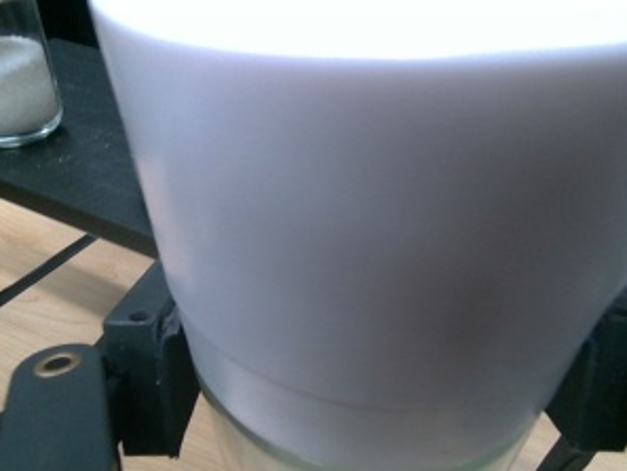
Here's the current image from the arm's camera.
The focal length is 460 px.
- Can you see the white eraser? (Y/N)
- N
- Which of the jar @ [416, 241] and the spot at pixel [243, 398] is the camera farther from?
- the spot at pixel [243, 398]
